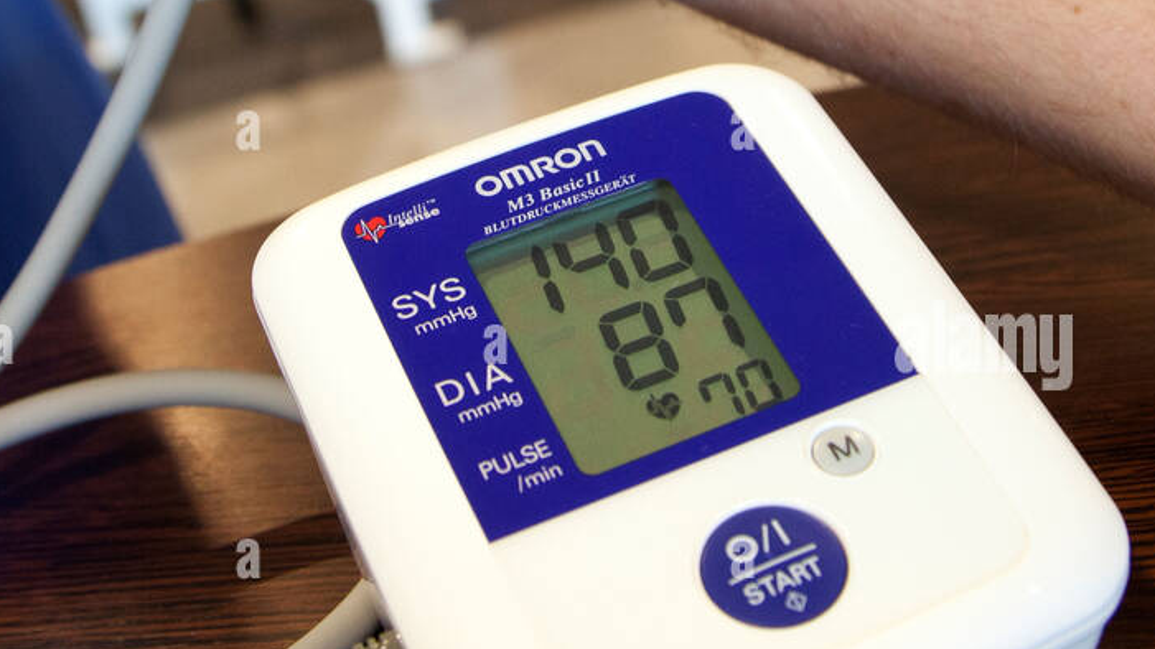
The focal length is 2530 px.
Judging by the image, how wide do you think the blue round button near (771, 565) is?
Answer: 2.2 cm
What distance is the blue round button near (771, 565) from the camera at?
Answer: 37.3 cm
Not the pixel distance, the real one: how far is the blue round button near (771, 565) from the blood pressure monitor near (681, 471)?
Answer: 2.1 cm
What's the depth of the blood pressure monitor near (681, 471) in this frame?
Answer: 38.5 cm
